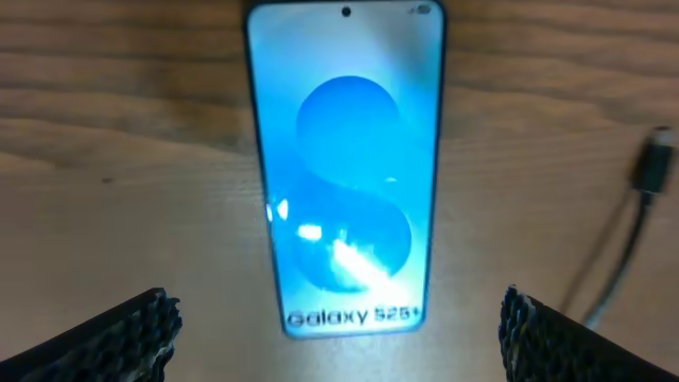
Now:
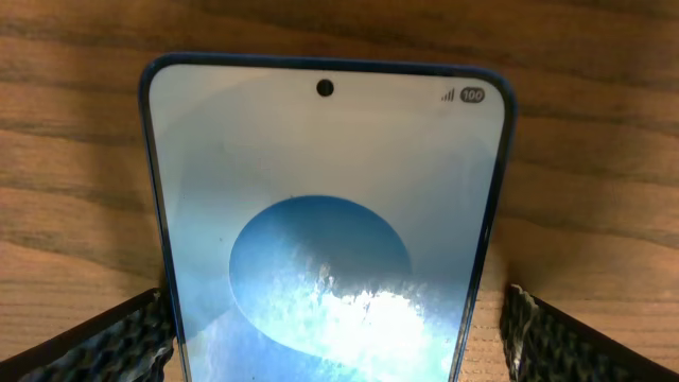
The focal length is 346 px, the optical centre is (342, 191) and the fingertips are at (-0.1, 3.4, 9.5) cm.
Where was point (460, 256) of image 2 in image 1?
[429, 109]
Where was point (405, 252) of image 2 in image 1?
[395, 106]
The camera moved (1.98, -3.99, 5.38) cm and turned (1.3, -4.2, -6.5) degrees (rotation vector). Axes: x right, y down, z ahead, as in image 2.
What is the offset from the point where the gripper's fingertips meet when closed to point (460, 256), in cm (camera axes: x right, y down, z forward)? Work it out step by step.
Same point in image 1: (429, 109)
Lens distortion: small
Corrected for the turn = (429, 109) rotated by (-1.3, 4.2, 6.5) degrees = (465, 127)
Disparity in y = 127 - 256 = -129 px
Pixels from centre = 127 - 191 = -64 px
Depth = (focal length * move down - pixels from centre * move ahead) / disparity = (346 * (-3.99) - (-64) * 5.38) / (-129) = (-1380.54 - (-344.32)) / (-129) = -1036.22 / (-129) = 8.0 cm
Right of the camera = (x - centre x) * depth / focal length = (460 - 342) * 8.0 / 346 = 2.7 cm
Down from the camera = (y - centre y) * depth / focal length = (256 - 191) * 8.0 / 346 = 1.5 cm
From the fingertips = (right, down, depth) - fingertips = (2.7, 1.5, 8.0) - (-0.1, 3.4, 9.5) = (2.8, -1.9, -1.5) cm
Is that point where the fingertips would close? no
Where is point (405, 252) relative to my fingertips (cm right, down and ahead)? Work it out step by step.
Same point in image 1: (395, 106)
Lens distortion: small
Corrected for the turn = (395, 106) rotated by (-1.3, 4.2, 6.5) degrees = (430, 121)
Disparity in y = 121 - 252 = -131 px
Pixels from centre = 121 - 191 = -70 px
Depth = (focal length * move down - pixels from centre * move ahead) / disparity = (346 * (-3.99) - (-70) * 5.38) / (-131) = (-1380.54 - (-376.6)) / (-131) = -1003.94 / (-131) = 7.7 cm
Right of the camera = (x - centre x) * depth / focal length = (405 - 342) * 7.7 / 346 = 1.4 cm
Down from the camera = (y - centre y) * depth / focal length = (252 - 191) * 7.7 / 346 = 1.4 cm
From the fingertips = (right, down, depth) - fingertips = (1.4, 1.4, 7.7) - (-0.1, 3.4, 9.5) = (1.5, -2.0, -1.8) cm
Is that point where the fingertips would close? no
